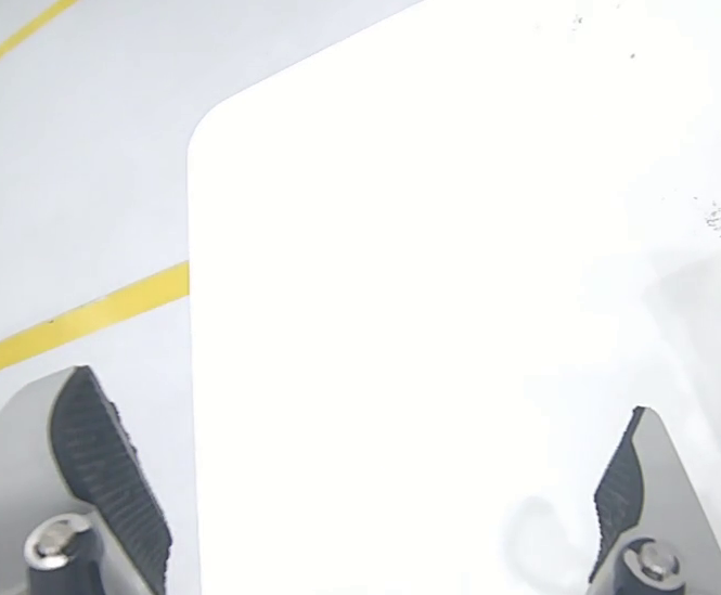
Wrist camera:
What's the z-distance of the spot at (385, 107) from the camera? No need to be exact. It's 18 in away.
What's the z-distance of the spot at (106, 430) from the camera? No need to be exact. It's 4 in away.
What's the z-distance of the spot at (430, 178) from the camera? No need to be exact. It's 16 in away.
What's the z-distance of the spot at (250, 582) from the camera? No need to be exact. It's 14 in away.
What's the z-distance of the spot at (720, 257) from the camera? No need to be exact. It's 12 in away.
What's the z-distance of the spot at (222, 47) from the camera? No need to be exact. It's 64 in away.
